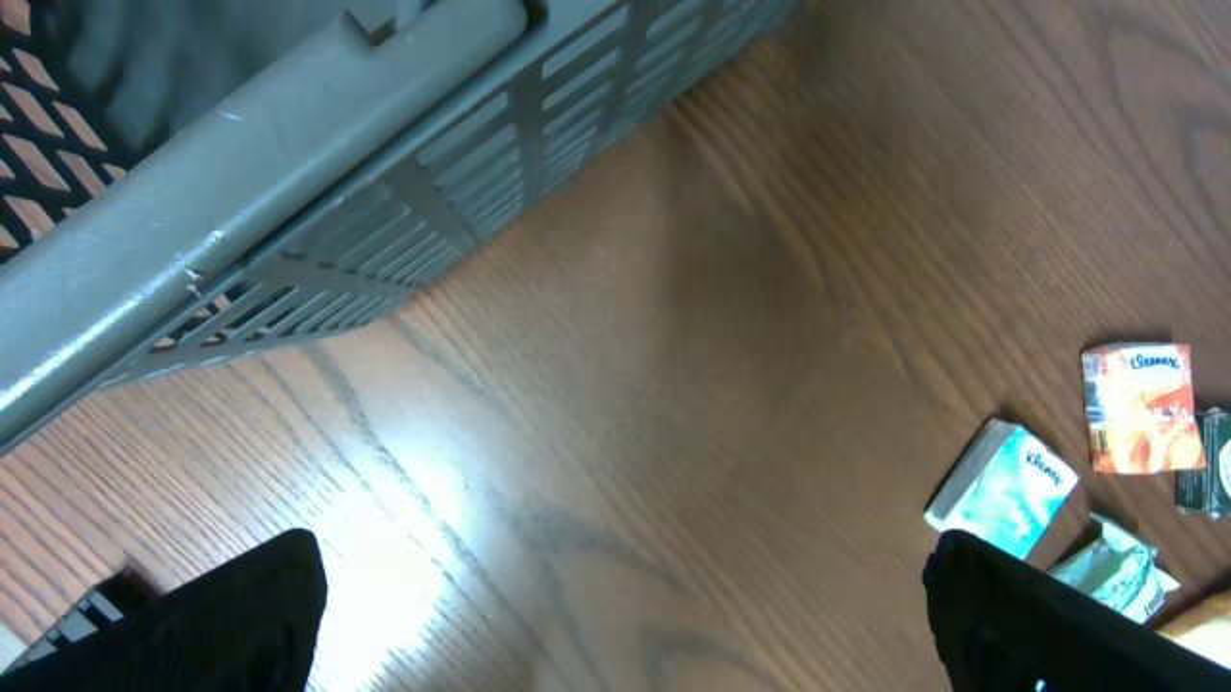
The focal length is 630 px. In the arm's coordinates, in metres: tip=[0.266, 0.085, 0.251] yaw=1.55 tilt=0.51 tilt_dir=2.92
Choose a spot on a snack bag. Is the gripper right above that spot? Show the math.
Snack bag: pixel (1139, 373)
Going straight down, the gripper lands at: (566, 425)
Error right in the picture ≈ 0.324 m
Error up in the picture ≈ 0.034 m
Picture right, in the arm's axes = (cos(yaw), sin(yaw)) = (cos(1.55), sin(1.55)) = (0.021, 1.000)
Picture up, in the arm's axes = (-sin(yaw), cos(yaw)) = (-1.000, 0.021)
Move = error right · picture right + error up · picture up = 0.324 · (0.021, 1.000) + 0.034 · (-1.000, 0.021) = (-0.027, 0.325) m
Goal = tip + move = (0.266, 0.085) + (-0.027, 0.325) = (0.239, 0.410) m
Distance to move = √((-0.027)² + 0.325²) = 0.326 m
Lined up (within 0.02 m)? 0.326 ≥ 0.02, so no
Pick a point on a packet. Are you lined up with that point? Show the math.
Packet: pixel (1112, 573)
Going straight down, the gripper lands at: (566, 425)
Error right in the picture ≈ 0.330 m
Error up in the picture ≈ -0.087 m
Picture right, in the arm's axes = (cos(yaw), sin(yaw)) = (cos(1.55), sin(1.55)) = (0.021, 1.000)
Picture up, in the arm's axes = (-sin(yaw), cos(yaw)) = (-1.000, 0.021)
Move = error right · picture right + error up · picture up = 0.330 · (0.021, 1.000) + (-0.087) · (-1.000, 0.021) = (0.094, 0.328) m
Goal = tip + move = (0.266, 0.085) + (0.094, 0.328) = (0.360, 0.413) m
Distance to move = √(0.094² + 0.328²) = 0.341 m
Lined up (within 0.02 m)? 0.341 ≥ 0.02, so no
